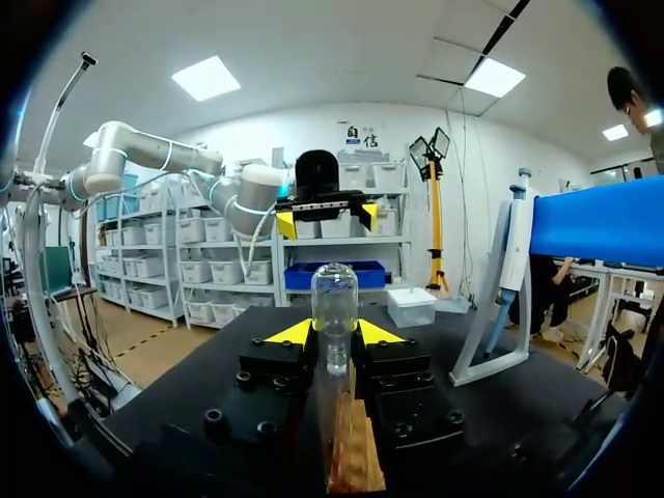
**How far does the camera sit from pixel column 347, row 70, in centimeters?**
168.9

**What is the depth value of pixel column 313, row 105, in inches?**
91.4

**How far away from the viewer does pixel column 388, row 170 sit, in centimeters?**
181.1

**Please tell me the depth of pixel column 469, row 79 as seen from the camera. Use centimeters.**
151.8

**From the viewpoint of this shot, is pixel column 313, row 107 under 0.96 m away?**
no

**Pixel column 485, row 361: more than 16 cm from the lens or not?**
yes

